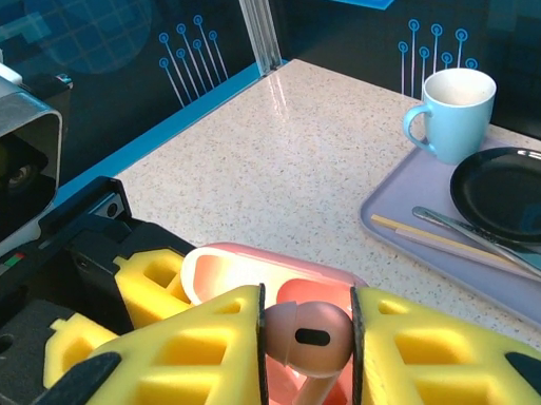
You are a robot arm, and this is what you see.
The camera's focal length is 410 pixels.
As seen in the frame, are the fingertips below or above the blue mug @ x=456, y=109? below
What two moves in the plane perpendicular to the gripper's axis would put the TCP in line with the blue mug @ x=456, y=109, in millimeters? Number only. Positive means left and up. (-170, -87)
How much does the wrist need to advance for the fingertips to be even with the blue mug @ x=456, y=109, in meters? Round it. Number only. 0.38
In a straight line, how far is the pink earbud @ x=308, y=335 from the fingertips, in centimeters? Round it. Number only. 1
